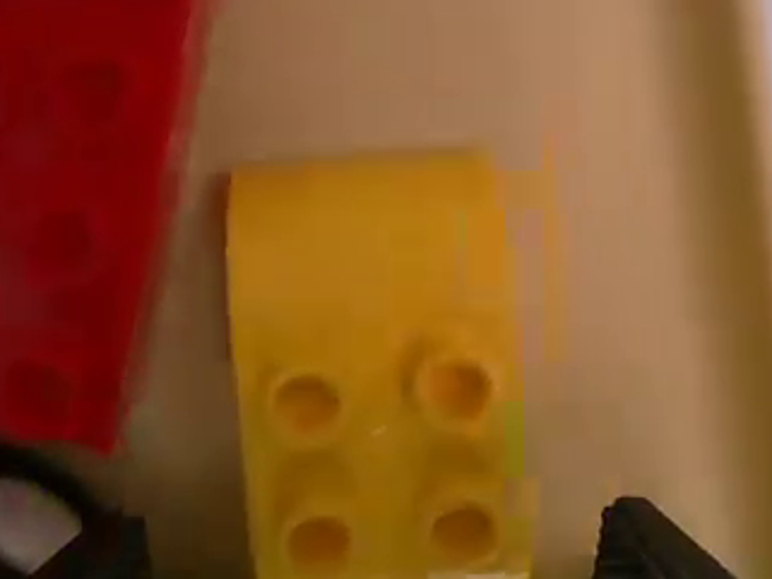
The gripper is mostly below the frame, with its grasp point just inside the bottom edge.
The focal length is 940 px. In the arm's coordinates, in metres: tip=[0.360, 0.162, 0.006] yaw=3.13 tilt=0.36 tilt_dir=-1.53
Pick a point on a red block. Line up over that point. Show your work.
Red block: pixel (15, 126)
Spot straight below the gripper: (378, 508)
Offset right in the picture ~ -0.038 m
Offset up in the picture ~ 0.044 m
Picture right, in the arm's axes = (cos(yaw), sin(yaw)) = (cos(3.13), sin(3.13)) = (-1.000, 0.012)
Picture up, in the arm's axes = (-sin(yaw), cos(yaw)) = (-0.012, -1.000)
Move = offset right * picture right + offset up * picture up = -0.038 * (-1.000, 0.012) + 0.044 * (-0.012, -1.000) = (0.037, -0.044) m
Target = tip + move = (0.360, 0.162) + (0.037, -0.044) = (0.397, 0.118) m
Distance to move = sqrt(0.037**2 + (-0.044)**2) = 0.057 m
Lined up already (within 0.02 m)? 0.057 >= 0.02, so no
